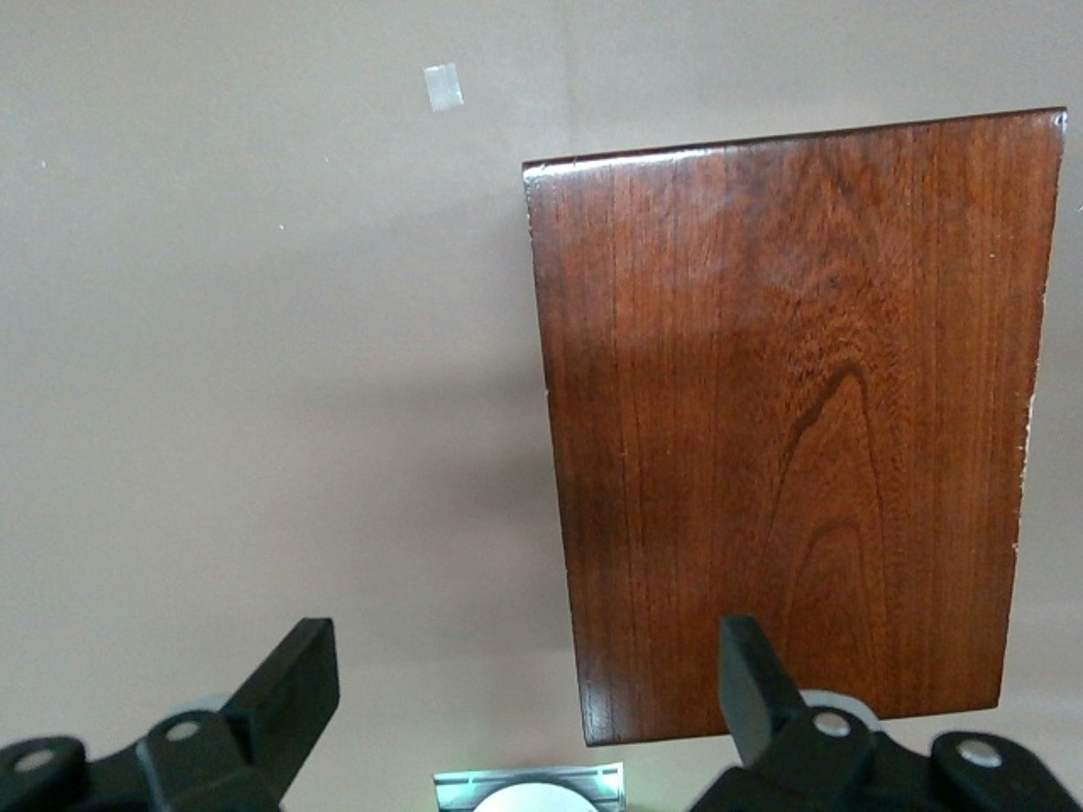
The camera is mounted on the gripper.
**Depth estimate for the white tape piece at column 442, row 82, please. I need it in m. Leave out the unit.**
0.486

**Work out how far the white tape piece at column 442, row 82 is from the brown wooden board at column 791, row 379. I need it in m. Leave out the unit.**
0.341

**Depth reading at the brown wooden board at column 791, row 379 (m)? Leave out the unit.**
0.338

